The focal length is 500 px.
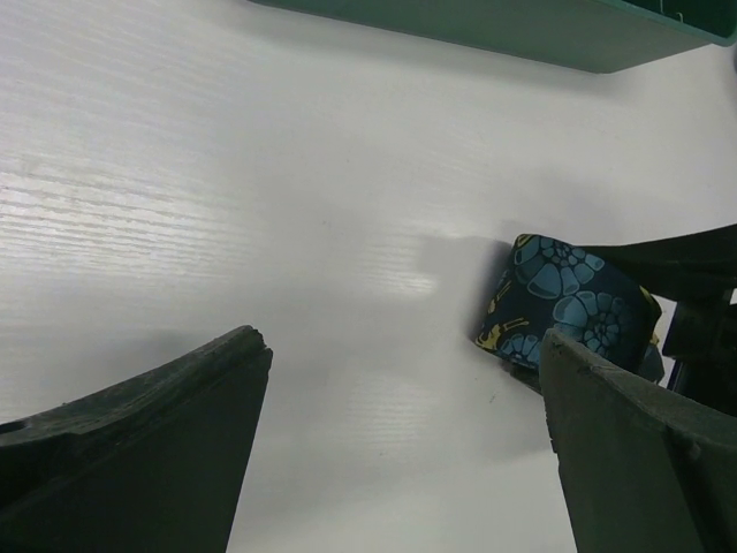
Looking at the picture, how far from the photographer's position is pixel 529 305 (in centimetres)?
25.5

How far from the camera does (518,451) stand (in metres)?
0.303

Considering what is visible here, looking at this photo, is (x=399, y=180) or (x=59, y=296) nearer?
(x=59, y=296)

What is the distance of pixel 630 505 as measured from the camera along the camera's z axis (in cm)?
7.9

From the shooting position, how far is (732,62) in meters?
0.444

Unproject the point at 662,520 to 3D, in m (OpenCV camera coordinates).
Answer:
(0.043, 0.035, 0.068)

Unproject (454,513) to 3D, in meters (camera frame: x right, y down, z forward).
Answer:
(0.049, 0.135, 0.278)

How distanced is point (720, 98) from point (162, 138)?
0.477 metres

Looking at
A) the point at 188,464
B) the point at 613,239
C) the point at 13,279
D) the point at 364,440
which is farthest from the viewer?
the point at 613,239

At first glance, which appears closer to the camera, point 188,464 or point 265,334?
point 188,464

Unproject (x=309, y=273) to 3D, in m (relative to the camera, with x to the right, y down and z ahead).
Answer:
(-0.027, -0.001, 0.236)

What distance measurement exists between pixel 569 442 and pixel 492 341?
153 millimetres

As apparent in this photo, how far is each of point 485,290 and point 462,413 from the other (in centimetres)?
7.2

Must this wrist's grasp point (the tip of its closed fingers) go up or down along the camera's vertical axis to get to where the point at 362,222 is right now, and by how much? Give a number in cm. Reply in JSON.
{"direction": "up", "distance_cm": 4.5}

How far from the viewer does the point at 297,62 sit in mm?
233

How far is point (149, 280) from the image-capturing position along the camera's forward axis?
0.204 m

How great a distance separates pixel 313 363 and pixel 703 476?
192 mm

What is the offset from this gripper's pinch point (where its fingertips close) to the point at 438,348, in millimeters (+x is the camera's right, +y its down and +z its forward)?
(29, 21, 123)

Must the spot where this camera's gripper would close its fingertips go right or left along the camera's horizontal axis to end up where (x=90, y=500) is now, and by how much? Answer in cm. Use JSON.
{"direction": "left", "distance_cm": 4.9}

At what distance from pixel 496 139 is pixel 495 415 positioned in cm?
16.5

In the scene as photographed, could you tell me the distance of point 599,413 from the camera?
0.307ft

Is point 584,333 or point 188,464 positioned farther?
point 584,333

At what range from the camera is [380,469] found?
0.255 metres

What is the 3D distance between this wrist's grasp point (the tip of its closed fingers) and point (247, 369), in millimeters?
44

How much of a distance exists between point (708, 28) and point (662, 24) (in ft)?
0.229

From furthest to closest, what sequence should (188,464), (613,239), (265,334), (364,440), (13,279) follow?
(613,239)
(364,440)
(265,334)
(13,279)
(188,464)

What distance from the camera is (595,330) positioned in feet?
0.799
